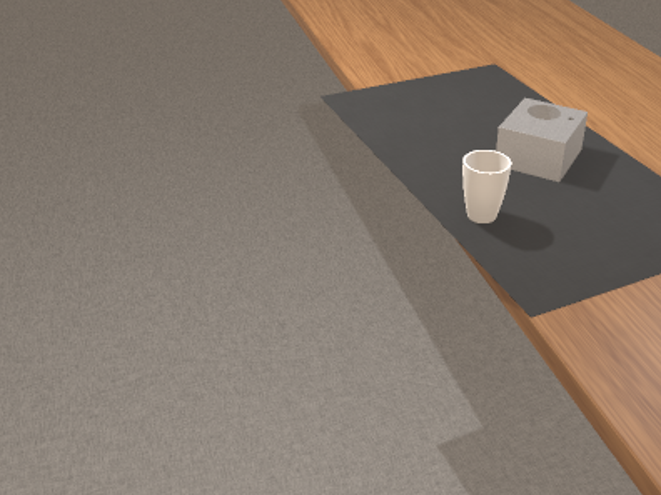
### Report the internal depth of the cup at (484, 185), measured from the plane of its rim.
72 millimetres

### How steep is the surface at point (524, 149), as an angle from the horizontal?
90°

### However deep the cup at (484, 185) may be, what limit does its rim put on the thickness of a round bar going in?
53 millimetres

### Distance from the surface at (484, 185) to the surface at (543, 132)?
168 millimetres

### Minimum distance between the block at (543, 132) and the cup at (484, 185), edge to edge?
98 millimetres

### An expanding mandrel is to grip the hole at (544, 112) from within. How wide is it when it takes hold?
47 millimetres

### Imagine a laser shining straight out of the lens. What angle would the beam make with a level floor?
36°

